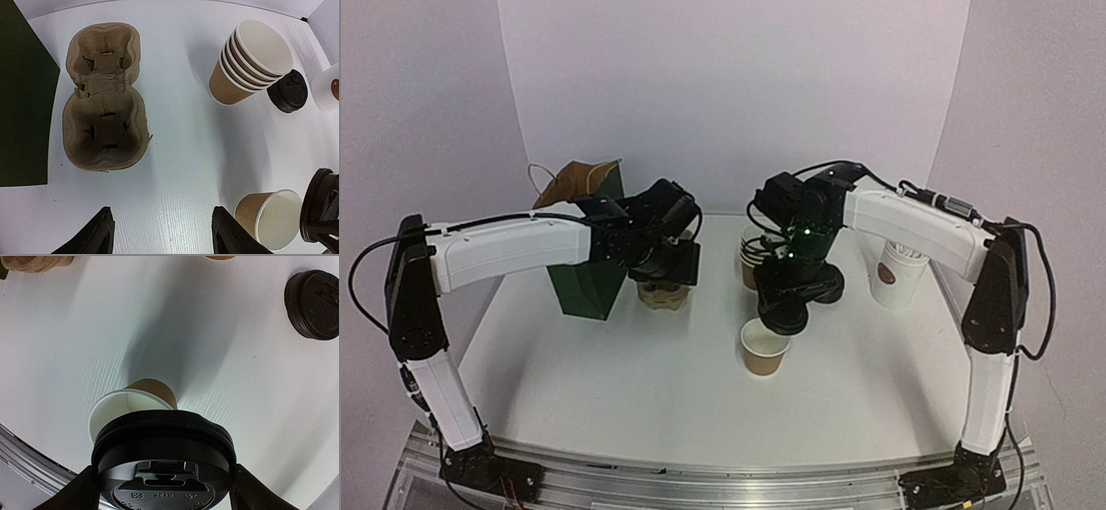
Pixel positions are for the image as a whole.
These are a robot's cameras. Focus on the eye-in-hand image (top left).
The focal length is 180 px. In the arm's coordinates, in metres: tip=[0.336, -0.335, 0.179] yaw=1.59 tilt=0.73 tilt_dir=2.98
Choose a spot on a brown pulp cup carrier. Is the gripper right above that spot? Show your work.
Brown pulp cup carrier: pixel (103, 100)
Going straight down, the gripper lands at: (146, 189)
Offset right in the picture ≈ -0.063 m
Offset up in the picture ≈ 0.115 m
Picture right, in the arm's axes = (cos(yaw), sin(yaw)) = (cos(1.59), sin(1.59)) = (-0.019, 1.000)
Picture up, in the arm's axes = (-sin(yaw), cos(yaw)) = (-1.000, -0.019)
Move = offset right * picture right + offset up * picture up = -0.063 * (-0.019, 1.000) + 0.115 * (-1.000, -0.019) = (-0.114, -0.065) m
Target = tip + move = (0.336, -0.335) + (-0.114, -0.065) = (0.222, -0.400) m
Distance to move = sqrt((-0.114)^2 + (-0.065)^2) = 0.131 m
Lined up (within 0.02 m)? 0.131 >= 0.02, so no
